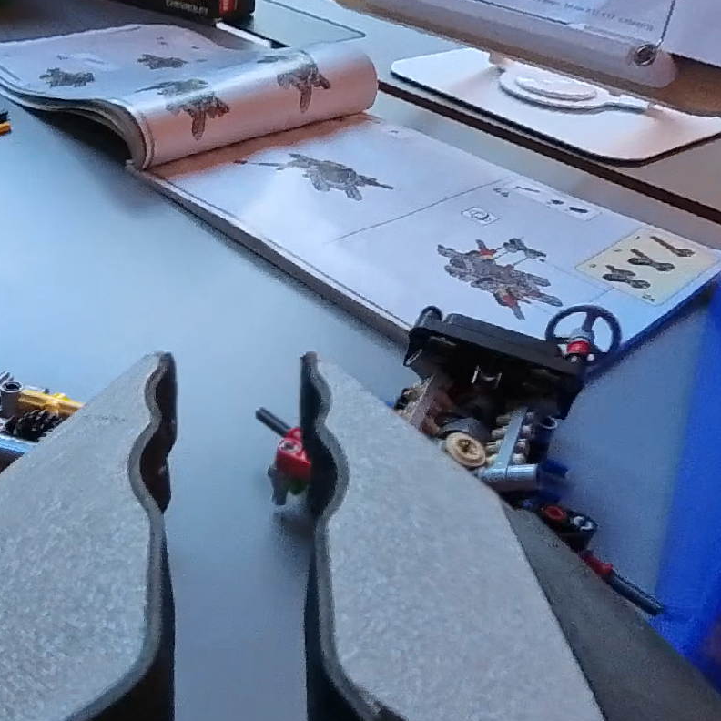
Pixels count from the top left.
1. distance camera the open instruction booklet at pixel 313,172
43.8 cm
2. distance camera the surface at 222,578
20.8 cm
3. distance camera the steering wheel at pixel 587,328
26.4 cm
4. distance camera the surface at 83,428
10.4 cm
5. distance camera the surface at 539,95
61.2 cm
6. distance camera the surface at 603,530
25.5 cm
